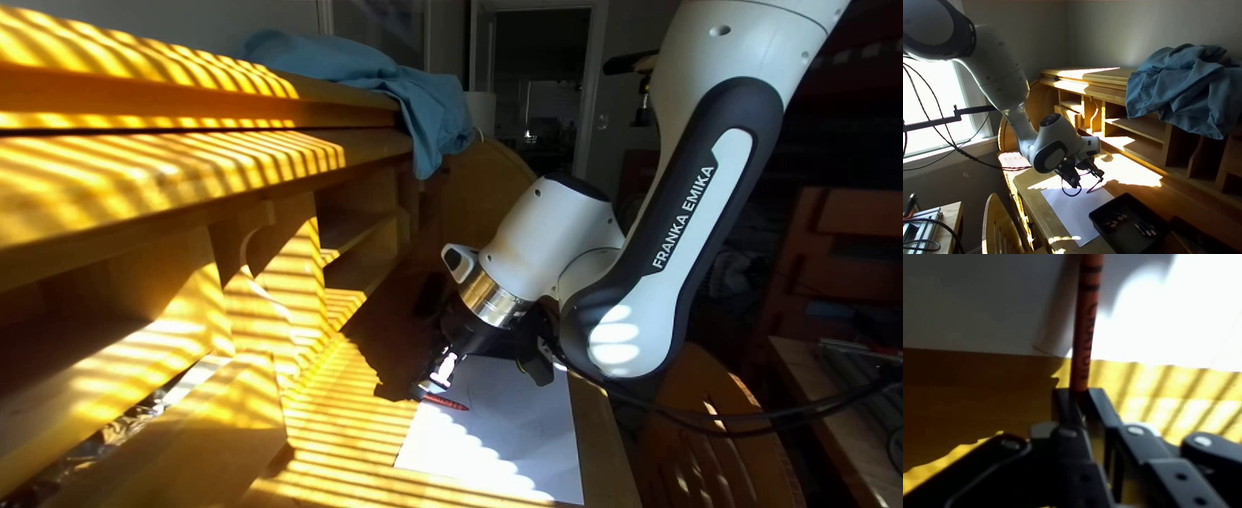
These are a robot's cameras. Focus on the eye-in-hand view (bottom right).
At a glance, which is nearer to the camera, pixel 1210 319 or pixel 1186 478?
pixel 1186 478

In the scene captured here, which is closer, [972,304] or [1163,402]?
[972,304]

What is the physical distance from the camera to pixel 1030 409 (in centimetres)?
21.3

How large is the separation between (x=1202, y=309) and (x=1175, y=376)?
4.1 centimetres

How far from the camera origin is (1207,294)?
15.8cm

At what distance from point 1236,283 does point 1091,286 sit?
5.4 cm

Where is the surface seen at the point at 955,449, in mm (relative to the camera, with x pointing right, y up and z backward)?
(-72, -42, -246)

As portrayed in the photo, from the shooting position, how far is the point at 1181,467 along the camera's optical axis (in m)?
0.107

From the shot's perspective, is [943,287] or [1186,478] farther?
[943,287]

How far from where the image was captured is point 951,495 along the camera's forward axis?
9.4cm

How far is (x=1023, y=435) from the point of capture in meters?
0.234

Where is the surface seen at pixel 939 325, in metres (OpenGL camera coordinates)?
(-0.054, 0.023, -0.161)

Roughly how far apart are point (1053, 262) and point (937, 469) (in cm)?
18.2

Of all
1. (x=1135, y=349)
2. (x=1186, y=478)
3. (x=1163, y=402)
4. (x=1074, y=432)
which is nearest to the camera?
(x=1186, y=478)

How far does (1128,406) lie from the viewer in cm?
21.4

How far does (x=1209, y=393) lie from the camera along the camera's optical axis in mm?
207

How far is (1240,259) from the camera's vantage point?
0.478 feet

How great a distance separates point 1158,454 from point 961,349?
0.095 m

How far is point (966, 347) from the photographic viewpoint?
0.173 metres

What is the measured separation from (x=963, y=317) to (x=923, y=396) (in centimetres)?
6.3

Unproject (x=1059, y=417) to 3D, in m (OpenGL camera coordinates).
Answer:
(-0.005, -0.013, -0.149)

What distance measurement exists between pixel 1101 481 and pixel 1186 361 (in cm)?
10.2

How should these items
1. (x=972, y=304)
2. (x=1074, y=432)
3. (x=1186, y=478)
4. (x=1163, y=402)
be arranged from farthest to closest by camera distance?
(x=1163, y=402), (x=972, y=304), (x=1074, y=432), (x=1186, y=478)
